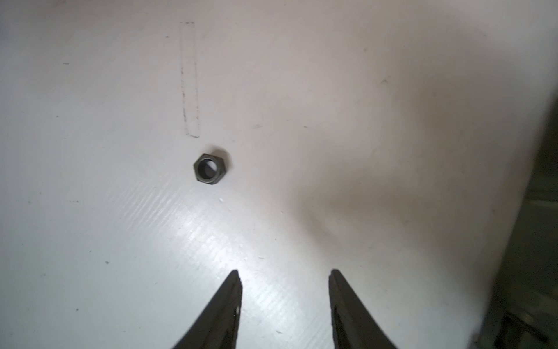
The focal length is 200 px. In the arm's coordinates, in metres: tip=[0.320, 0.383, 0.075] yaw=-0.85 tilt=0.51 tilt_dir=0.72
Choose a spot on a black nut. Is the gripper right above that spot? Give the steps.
Black nut: pixel (210, 170)
Where the gripper would land: (283, 240)
Offset right in the picture: about -0.059 m
Offset up in the picture: about 0.053 m
Picture right, in the arm's axes = (cos(yaw), sin(yaw)) = (cos(-0.85), sin(-0.85)) = (0.660, -0.751)
Picture up, in the arm's axes = (-sin(yaw), cos(yaw)) = (0.751, 0.660)
Move = offset right * picture right + offset up * picture up = -0.059 * (0.660, -0.751) + 0.053 * (0.751, 0.660) = (0.001, 0.079) m
Goal = tip + move = (0.320, 0.383) + (0.001, 0.079) = (0.321, 0.462) m
Distance to move = sqrt(0.001^2 + 0.079^2) = 0.079 m
Lined up (within 0.02 m)? 0.079 >= 0.02, so no
